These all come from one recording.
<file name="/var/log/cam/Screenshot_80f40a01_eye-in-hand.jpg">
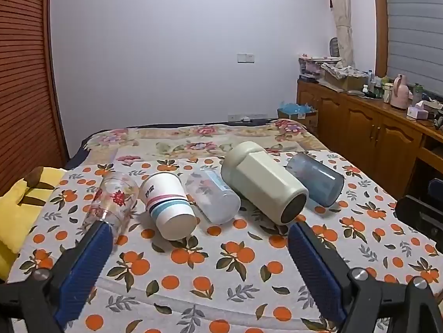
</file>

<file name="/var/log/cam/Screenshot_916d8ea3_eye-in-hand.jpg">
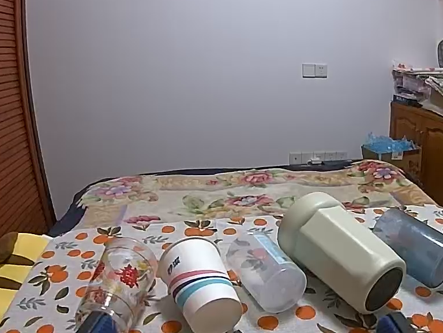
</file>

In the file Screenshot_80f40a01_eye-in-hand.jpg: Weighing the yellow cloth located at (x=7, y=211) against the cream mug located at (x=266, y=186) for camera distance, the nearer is the cream mug.
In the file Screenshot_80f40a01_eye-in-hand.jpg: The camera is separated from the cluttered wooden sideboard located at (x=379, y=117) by 1269 millimetres.
